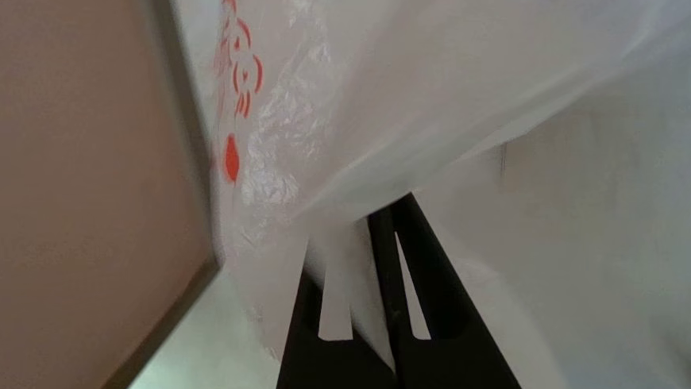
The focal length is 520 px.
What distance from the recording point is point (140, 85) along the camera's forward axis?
0.467 meters

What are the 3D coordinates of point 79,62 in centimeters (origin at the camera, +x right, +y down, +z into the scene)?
(-21.1, -10.5, 39.9)

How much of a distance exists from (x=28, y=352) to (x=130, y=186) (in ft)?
0.533

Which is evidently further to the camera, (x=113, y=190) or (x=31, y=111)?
(x=113, y=190)

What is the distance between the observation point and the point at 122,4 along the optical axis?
435mm

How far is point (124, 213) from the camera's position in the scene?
459 mm

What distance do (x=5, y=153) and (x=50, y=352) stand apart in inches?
6.32

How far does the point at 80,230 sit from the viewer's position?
0.415 meters

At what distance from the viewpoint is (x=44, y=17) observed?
0.364 meters

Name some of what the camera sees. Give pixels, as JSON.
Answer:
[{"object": "new bag", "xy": [411, 34]}]

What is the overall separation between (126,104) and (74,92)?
5.7cm

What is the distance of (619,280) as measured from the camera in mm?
477

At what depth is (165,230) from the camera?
514mm

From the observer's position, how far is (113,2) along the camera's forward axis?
1.394 ft

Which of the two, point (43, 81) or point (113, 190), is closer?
point (43, 81)

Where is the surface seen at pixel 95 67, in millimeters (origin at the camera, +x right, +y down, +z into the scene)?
(-205, -104, 414)

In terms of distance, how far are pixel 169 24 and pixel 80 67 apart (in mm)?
112
